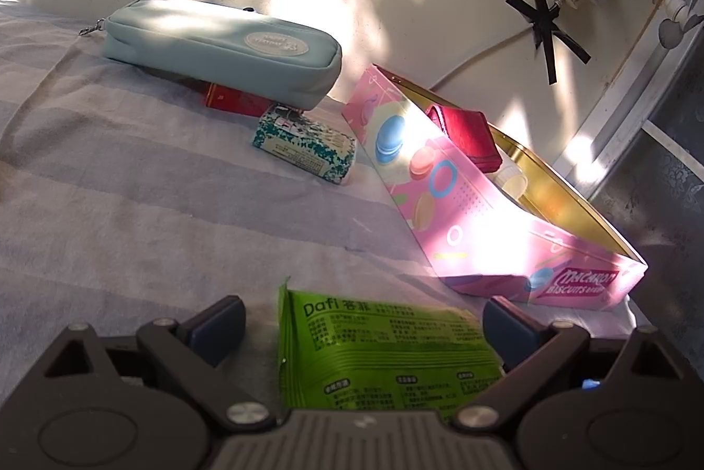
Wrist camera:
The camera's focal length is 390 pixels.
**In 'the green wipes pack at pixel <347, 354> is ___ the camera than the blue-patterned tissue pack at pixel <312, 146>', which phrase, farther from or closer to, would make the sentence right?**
Closer to.

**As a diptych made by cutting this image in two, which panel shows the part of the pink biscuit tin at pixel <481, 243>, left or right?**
Right.

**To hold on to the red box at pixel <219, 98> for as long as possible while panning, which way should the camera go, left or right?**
Left.

